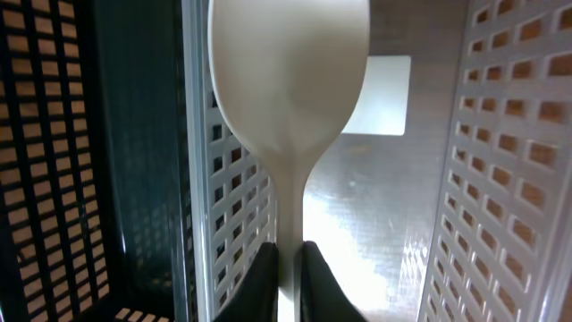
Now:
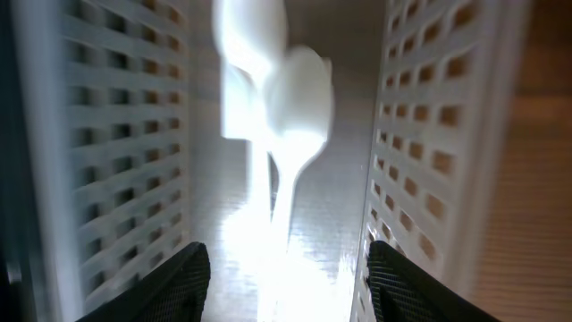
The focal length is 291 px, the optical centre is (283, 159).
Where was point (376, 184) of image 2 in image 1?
[455, 174]
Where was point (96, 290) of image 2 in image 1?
[219, 257]
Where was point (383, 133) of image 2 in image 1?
[464, 126]
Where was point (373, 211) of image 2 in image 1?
[450, 200]
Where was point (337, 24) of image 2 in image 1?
[419, 23]
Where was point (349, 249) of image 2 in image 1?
[421, 236]
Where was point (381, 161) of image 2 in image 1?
[461, 153]
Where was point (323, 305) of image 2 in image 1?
[393, 287]
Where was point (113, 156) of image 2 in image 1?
[231, 148]
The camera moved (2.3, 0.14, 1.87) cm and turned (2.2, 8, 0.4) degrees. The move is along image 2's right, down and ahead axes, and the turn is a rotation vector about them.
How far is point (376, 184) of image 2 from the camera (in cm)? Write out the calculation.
Match in image 1: (455, 174)
Lens distortion: small
Corrected for the turn = (455, 174) rotated by (-2.2, -8, -0.4) degrees = (405, 183)
Disparity in x = 405 - 376 = 29 px
Pixels from centre = 405 - 283 = 122 px
Depth = (focal length * move right - pixels from centre * move ahead) / disparity = (291 * 2.3 - 122 * 1.87) / 29 = (669.3 - 228.14) / 29 = 441.16 / 29 = 15.2 cm
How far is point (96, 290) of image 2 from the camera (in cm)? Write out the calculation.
Match in image 1: (219, 257)
Lens distortion: small
Corrected for the turn = (219, 257) rotated by (-2.2, -8, -0.4) degrees = (174, 275)
Disparity in x = 174 - 96 = 78 px
Pixels from centre = 174 - 283 = -109 px
Depth = (focal length * move right - pixels from centre * move ahead) / disparity = (291 * 2.3 - (-109) * 1.87) / 78 = (669.3 - (-203.83)) / 78 = 873.13 / 78 = 11.2 cm
